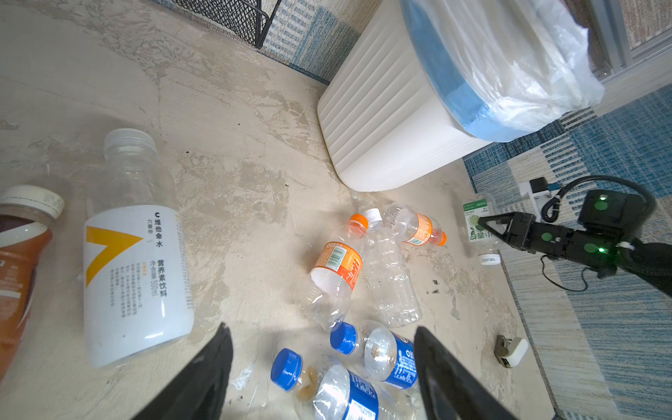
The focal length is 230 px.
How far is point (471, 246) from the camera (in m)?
0.615
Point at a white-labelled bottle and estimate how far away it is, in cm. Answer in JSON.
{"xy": [138, 305], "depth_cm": 16.0}
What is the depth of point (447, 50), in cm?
23.1
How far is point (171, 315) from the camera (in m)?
0.170
